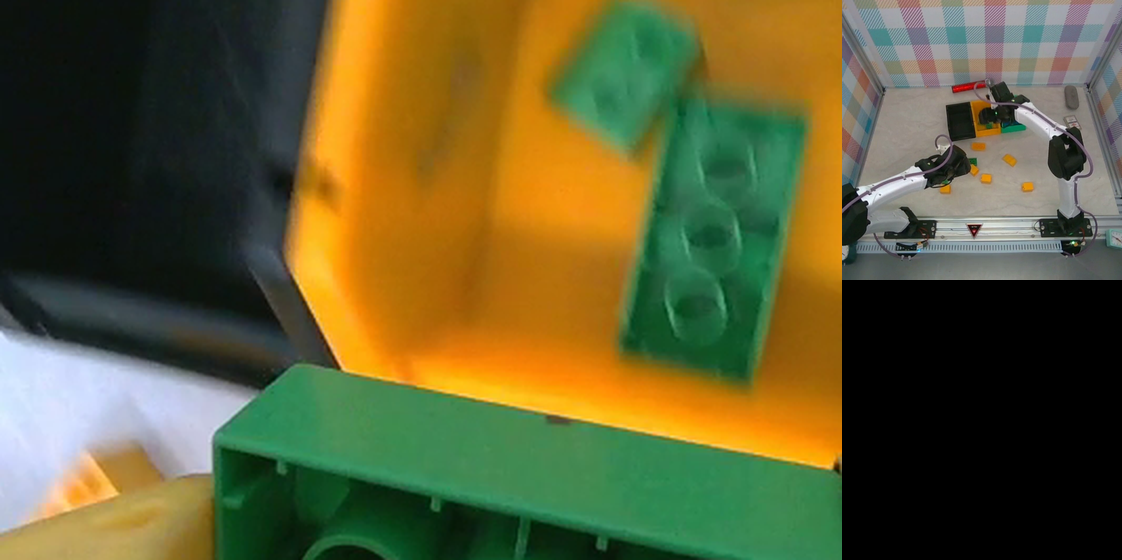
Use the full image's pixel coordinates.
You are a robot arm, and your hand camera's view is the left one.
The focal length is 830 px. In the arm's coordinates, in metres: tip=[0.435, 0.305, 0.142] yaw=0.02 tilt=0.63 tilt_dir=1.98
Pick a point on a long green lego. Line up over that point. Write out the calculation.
Long green lego: at (539, 476)
Going straight down, the gripper lands at: (521, 514)
Error right in the picture ≈ 0.005 m
Error up in the picture ≈ 0.007 m
Picture right, in the arm's axes = (cos(yaw), sin(yaw)) = (cos(0.02), sin(0.02)) = (1.000, 0.020)
Picture up, in the arm's axes = (-sin(yaw), cos(yaw)) = (-0.020, 1.000)
Move = error right × picture right + error up × picture up = 0.005 × (1.000, 0.020) + 0.007 × (-0.020, 1.000) = (0.005, 0.007) m
Goal = tip + move = (0.435, 0.305) + (0.005, 0.007) = (0.440, 0.312) m
Length of the move = √(0.005² + 0.007²) = 0.009 m
Lined up before moving (within 0.02 m)? 0.009 < 0.02, so yes
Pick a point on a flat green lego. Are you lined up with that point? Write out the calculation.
Flat green lego: at (712, 239)
Going straight down, the gripper lands at: (521, 514)
Error right in the picture ≈ 0.018 m
Error up in the picture ≈ 0.037 m
Picture right, in the arm's axes = (cos(yaw), sin(yaw)) = (cos(0.02), sin(0.02)) = (1.000, 0.020)
Picture up, in the arm's axes = (-sin(yaw), cos(yaw)) = (-0.020, 1.000)
Move = error right × picture right + error up × picture up = 0.018 × (1.000, 0.020) + 0.037 × (-0.020, 1.000) = (0.017, 0.037) m
Goal = tip + move = (0.435, 0.305) + (0.017, 0.037) = (0.452, 0.342) m
Length of the move = √(0.017² + 0.037²) = 0.041 m
Lined up (within 0.02 m)? 0.041 ≥ 0.02, so no
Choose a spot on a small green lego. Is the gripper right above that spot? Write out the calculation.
Small green lego: at (624, 73)
Going straight down, the gripper lands at: (521, 514)
Error right in the picture ≈ 0.000 m
Error up in the picture ≈ 0.076 m
Picture right, in the arm's axes = (cos(yaw), sin(yaw)) = (cos(0.02), sin(0.02)) = (1.000, 0.020)
Picture up, in the arm's axes = (-sin(yaw), cos(yaw)) = (-0.020, 1.000)
Move = error right × picture right + error up × picture up = 0.000 × (1.000, 0.020) + 0.076 × (-0.020, 1.000) = (-0.002, 0.076) m
Goal = tip + move = (0.435, 0.305) + (-0.002, 0.076) = (0.433, 0.381) m
Length of the move = √((-0.002)² + 0.076²) = 0.076 m
Lined up (within 0.02 m)? 0.076 ≥ 0.02, so no
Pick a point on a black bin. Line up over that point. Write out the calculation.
Black bin: at (120, 11)
Going straight down, the gripper lands at: (521, 514)
Error right in the picture ≈ -0.153 m
Error up in the picture ≈ 0.111 m
Picture right, in the arm's axes = (cos(yaw), sin(yaw)) = (cos(0.02), sin(0.02)) = (1.000, 0.020)
Picture up, in the arm's axes = (-sin(yaw), cos(yaw)) = (-0.020, 1.000)
Move = error right × picture right + error up × picture up = -0.153 × (1.000, 0.020) + 0.111 × (-0.020, 1.000) = (-0.155, 0.108) m
Goal = tip + move = (0.435, 0.305) + (-0.155, 0.108) = (0.280, 0.413) m
Length of the move = √((-0.155)² + 0.108²) = 0.189 m
Lined up before moving (within 0.02 m)? 0.189 ≥ 0.02, so no
